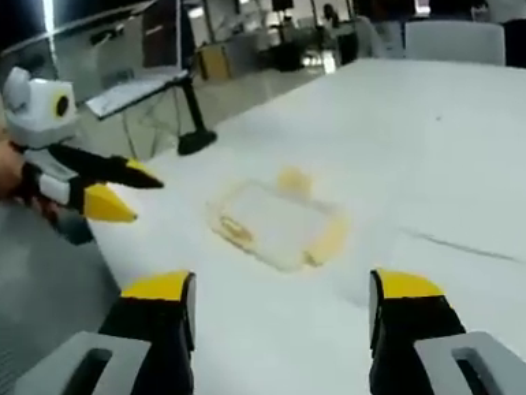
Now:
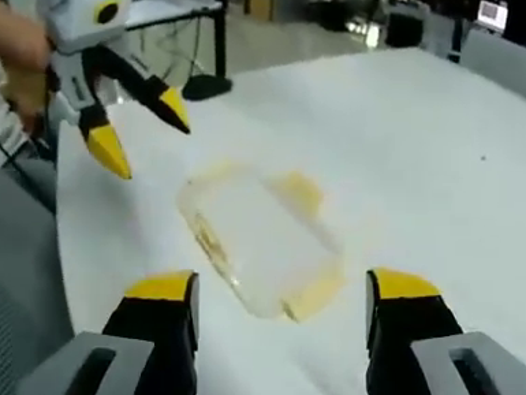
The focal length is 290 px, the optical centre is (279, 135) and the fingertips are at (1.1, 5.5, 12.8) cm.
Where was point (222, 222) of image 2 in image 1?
[240, 217]
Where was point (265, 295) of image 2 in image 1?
[290, 257]
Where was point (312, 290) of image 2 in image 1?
[323, 242]
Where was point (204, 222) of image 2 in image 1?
[229, 220]
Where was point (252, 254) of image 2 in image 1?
[272, 234]
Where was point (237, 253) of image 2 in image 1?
[259, 234]
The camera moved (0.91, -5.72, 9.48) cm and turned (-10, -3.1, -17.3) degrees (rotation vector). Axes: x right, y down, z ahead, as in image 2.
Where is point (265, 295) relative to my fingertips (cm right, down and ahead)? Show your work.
Match in image 1: (290, 257)
Lens distortion: too large to triangulate
Depth by eye: about 22.0 cm
Right of the camera: about -1.1 cm
Down from the camera: about 13.7 cm
Offset = (right, down, depth) - fingertips = (-1.1, 13.7, 22.0) - (1.1, 5.5, 12.8) = (-2.2, 8.2, 9.2) cm
Between the fingers? no
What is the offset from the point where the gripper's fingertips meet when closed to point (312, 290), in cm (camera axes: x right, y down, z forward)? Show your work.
Match in image 1: (323, 242)
Lens distortion: too large to triangulate
Depth by eye: about 22.6 cm
Right of the camera: about 2.9 cm
Down from the camera: about 13.5 cm
Offset = (right, down, depth) - fingertips = (2.9, 13.5, 22.6) - (1.1, 5.5, 12.8) = (1.8, 8.0, 9.8) cm
Between the fingers? no
